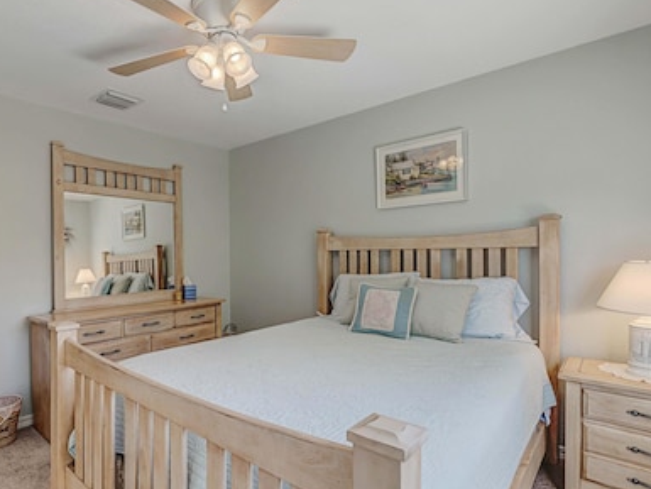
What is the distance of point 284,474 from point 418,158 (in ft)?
8.98

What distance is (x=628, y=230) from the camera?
2.57 m

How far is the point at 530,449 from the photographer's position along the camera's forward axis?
2.18 meters

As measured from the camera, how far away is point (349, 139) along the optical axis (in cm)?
359

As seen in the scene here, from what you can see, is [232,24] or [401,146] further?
[401,146]

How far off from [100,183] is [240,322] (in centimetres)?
203

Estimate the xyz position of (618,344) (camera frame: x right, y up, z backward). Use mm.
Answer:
(1612, -579, -2586)

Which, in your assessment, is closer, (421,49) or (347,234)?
(421,49)

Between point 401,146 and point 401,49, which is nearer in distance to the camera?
point 401,49

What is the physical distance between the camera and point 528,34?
2508mm

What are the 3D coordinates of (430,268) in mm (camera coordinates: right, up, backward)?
(715, -183, -3100)

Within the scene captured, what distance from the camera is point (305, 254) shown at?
12.6 feet

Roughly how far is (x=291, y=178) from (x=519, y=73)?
195 cm

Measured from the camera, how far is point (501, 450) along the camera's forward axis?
1.50 metres

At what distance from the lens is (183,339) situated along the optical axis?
11.1 feet

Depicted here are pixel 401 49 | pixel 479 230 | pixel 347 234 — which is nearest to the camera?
pixel 401 49

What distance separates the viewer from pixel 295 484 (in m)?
0.85

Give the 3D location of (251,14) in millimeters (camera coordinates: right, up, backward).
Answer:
(-333, 956, -1663)

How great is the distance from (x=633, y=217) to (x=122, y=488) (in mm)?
2934

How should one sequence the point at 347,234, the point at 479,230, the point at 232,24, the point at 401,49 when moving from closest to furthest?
the point at 232,24 → the point at 401,49 → the point at 479,230 → the point at 347,234

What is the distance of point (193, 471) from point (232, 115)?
116 inches

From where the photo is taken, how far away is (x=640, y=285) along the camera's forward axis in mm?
2214

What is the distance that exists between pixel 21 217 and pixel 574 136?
150 inches
